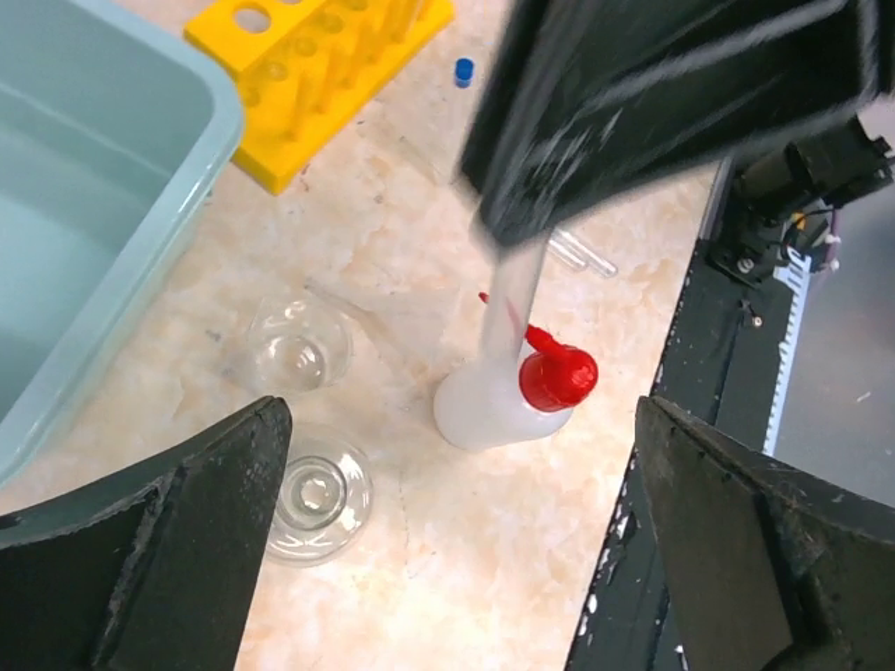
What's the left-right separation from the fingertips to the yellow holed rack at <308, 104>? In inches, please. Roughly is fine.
Left 4 in
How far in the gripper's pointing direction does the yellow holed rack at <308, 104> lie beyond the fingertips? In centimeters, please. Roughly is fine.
Approx. 29 cm
